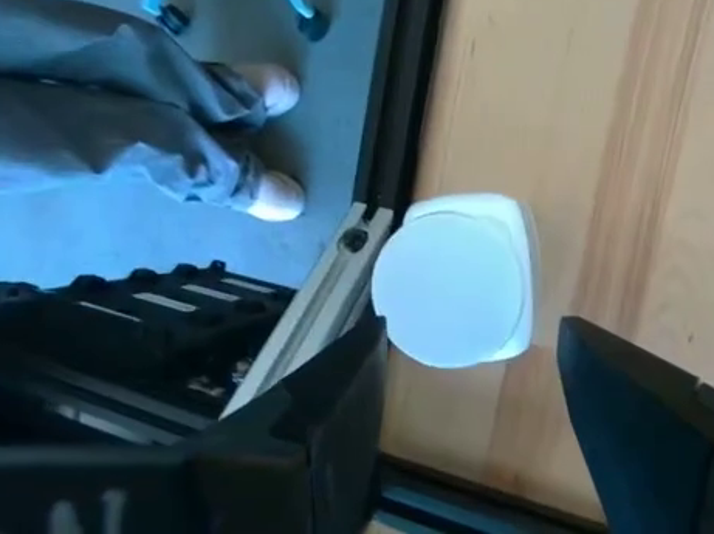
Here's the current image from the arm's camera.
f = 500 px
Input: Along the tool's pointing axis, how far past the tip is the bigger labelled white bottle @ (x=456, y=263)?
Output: About 0.8 centimeters, forward only.
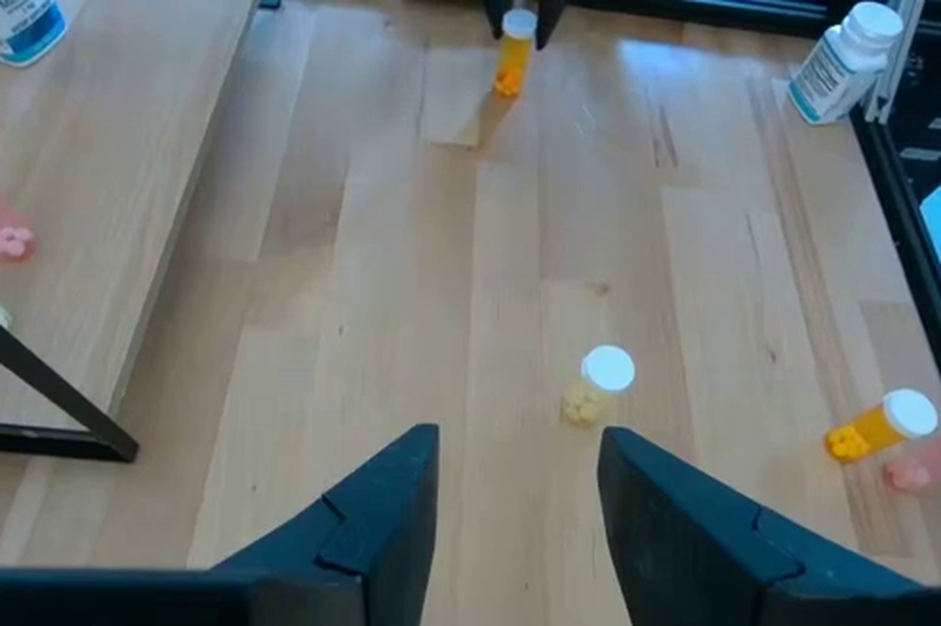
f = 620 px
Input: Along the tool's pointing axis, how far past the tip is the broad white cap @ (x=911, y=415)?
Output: About 21.1 centimeters, forward only.
